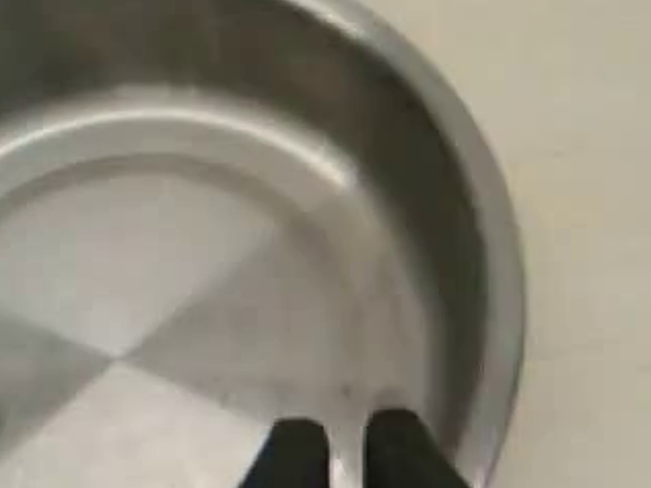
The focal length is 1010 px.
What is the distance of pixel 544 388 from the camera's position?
0.23 m

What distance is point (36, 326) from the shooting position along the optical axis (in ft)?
0.80

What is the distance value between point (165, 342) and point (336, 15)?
87mm

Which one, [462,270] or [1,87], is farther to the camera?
[1,87]

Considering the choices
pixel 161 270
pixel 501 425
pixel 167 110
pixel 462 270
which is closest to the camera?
pixel 501 425

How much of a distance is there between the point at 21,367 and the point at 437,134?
112mm

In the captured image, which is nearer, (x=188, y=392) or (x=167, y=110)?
(x=188, y=392)

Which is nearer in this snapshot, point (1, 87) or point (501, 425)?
point (501, 425)

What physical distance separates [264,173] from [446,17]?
2.80 inches

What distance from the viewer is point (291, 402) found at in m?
0.23

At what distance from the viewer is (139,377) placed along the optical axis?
0.24 metres

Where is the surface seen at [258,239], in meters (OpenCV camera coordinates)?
(-0.017, -0.001, 0.253)

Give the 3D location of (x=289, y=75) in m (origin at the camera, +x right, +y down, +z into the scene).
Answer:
(-0.009, -0.042, 0.254)

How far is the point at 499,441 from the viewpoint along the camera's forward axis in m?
0.19

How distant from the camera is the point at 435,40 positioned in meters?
0.28

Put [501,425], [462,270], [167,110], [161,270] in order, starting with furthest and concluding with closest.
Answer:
[167,110] → [161,270] → [462,270] → [501,425]

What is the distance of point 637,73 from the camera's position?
27.5cm

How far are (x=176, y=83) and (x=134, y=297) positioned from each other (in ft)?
0.20

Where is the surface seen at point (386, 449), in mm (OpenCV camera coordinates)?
(6, 21, 105)

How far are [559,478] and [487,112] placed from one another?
3.86 inches

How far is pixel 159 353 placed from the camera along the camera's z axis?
24.0 centimetres

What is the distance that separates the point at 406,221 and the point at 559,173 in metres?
0.04

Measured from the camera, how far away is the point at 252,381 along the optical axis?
236 millimetres
